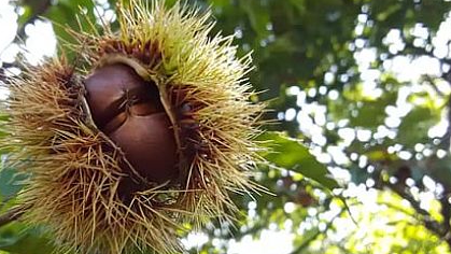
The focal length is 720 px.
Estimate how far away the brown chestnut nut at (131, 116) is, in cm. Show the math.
Opposite edges: (108, 64), (158, 184)
True span ≈ 3.5 cm
Span in pixels = √((158 − 108)² + (184 − 64)²) = 130 px
Distance = focal length × true span ÷ span in pixels = 720 × 3.5 ÷ 130 = 19.4 cm
